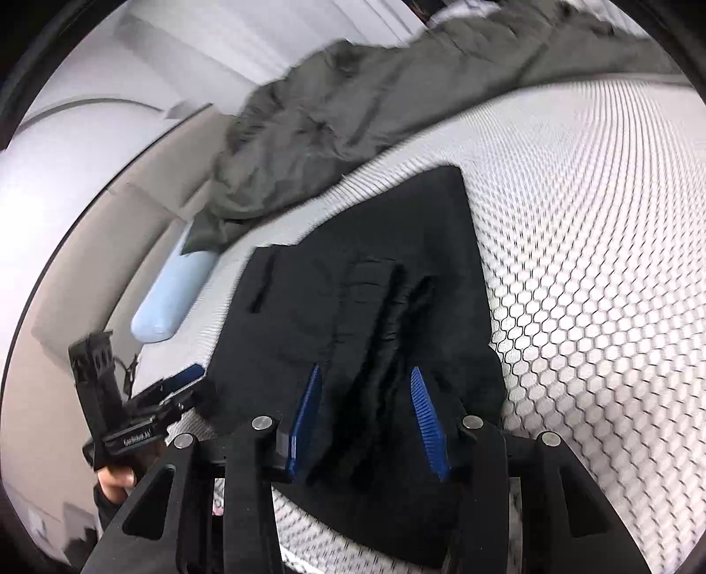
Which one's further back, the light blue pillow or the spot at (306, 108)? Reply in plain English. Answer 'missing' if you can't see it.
Out of the light blue pillow and the spot at (306, 108), the one further from the camera is the light blue pillow.
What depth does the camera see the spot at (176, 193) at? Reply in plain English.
The distance from the camera to the spot at (176, 193) is 1200 mm.
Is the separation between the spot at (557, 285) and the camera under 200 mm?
yep
